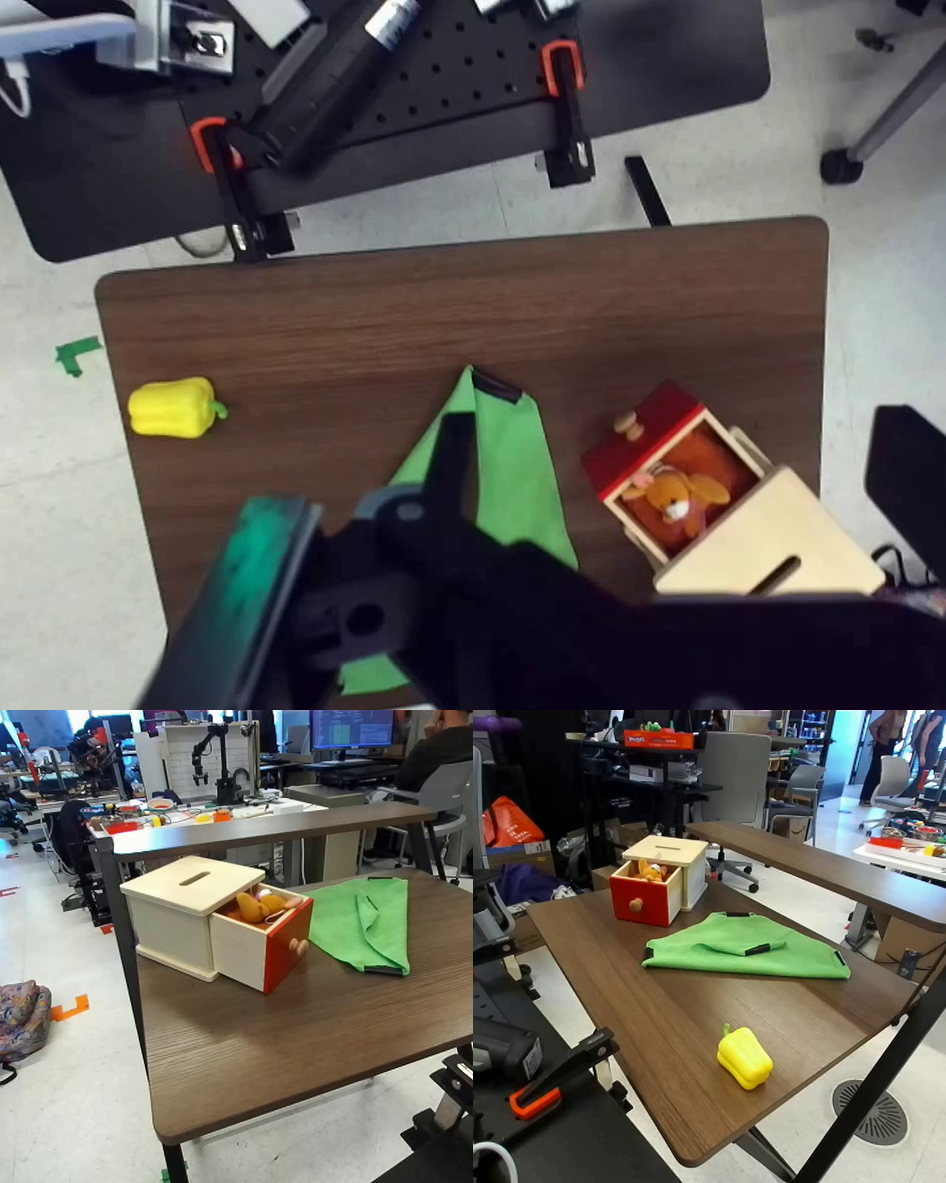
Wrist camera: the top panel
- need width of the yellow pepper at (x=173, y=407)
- Around 4.9 cm
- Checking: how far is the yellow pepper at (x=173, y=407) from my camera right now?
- Around 57.8 cm
